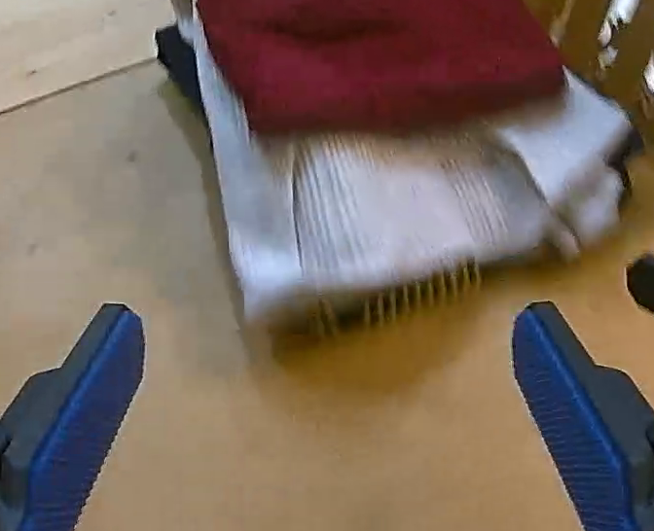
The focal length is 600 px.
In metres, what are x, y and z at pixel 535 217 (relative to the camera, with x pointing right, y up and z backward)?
(0.114, 0.024, -0.317)

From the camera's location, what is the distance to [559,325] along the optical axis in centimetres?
10.7

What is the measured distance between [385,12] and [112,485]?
0.943 feet

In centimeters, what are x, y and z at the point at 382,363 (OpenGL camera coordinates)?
(2.8, -5.1, -31.0)

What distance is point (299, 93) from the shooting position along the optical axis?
28.8cm

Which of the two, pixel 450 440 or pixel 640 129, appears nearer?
pixel 450 440

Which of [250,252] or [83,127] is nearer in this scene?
[250,252]

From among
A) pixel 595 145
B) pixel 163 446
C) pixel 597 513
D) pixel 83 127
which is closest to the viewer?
pixel 597 513

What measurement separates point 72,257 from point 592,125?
0.315 meters

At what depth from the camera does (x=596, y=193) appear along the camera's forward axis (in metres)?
0.321

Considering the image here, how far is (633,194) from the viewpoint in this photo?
38.3 centimetres

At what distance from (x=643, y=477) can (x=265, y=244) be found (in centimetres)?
22.4

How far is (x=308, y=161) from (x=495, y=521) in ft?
0.644

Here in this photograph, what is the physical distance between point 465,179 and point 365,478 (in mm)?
164

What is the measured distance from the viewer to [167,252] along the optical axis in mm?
339

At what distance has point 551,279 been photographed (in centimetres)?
34.3

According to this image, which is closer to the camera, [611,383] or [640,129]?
[611,383]

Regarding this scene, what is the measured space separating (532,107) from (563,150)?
32 millimetres

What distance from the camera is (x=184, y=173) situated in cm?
37.3

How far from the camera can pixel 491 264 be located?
346mm

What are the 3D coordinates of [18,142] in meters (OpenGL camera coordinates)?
(-0.215, 0.078, -0.377)

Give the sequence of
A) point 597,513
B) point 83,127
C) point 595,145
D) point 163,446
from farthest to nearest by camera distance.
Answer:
1. point 83,127
2. point 595,145
3. point 163,446
4. point 597,513

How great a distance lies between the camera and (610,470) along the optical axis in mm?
78
